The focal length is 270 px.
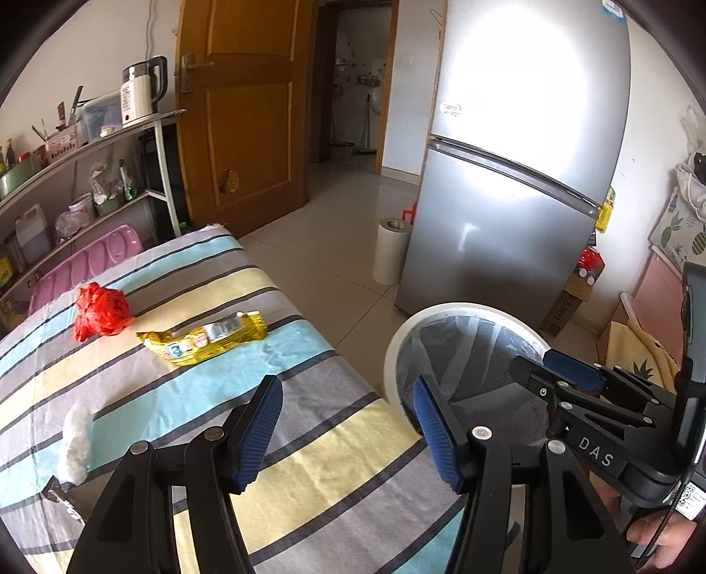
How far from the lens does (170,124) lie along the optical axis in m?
0.76

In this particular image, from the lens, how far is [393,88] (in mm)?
1759

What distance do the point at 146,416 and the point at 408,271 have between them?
2.605 ft

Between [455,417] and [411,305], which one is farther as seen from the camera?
[411,305]

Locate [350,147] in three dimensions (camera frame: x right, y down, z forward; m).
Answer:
(0.009, -1.907, 2.800)

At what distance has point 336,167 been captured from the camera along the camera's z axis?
2450 millimetres

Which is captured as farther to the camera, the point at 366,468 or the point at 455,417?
the point at 366,468

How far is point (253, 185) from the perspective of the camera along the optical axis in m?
1.22

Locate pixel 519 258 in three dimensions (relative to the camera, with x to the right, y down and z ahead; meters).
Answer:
(0.435, -0.129, 0.590)

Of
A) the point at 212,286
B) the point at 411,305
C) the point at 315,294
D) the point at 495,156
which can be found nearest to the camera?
the point at 212,286

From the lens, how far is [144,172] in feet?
2.80

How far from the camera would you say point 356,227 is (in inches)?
58.08

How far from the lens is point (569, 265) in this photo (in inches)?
20.03

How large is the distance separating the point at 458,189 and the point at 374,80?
10.836 feet

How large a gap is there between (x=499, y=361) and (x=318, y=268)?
2.992ft

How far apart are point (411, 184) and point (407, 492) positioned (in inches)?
99.09

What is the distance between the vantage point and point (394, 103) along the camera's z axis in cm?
185.2

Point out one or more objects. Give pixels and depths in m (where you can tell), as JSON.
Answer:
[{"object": "wooden door", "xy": [247, 110], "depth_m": 0.935}, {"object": "silver fridge", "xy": [521, 168], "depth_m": 0.477}, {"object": "crumpled red plastic bag", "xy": [99, 311]}, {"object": "yellow snack wrapper", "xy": [208, 337], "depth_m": 0.186}, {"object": "bench", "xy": [309, 477], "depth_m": 0.144}, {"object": "white wad", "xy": [76, 441]}]
